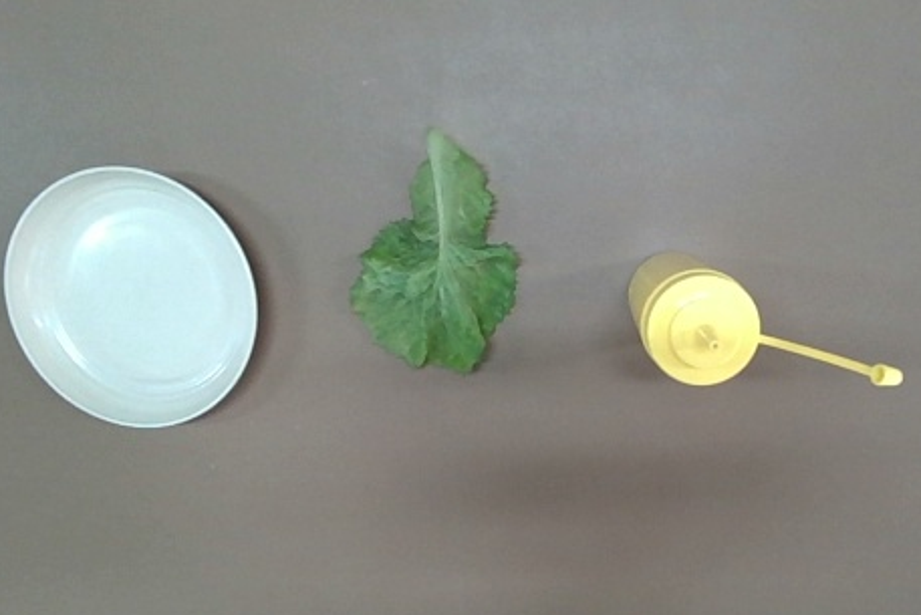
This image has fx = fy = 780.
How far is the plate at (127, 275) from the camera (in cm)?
60.5
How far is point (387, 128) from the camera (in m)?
0.570
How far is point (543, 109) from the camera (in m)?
0.559
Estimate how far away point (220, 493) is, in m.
0.648
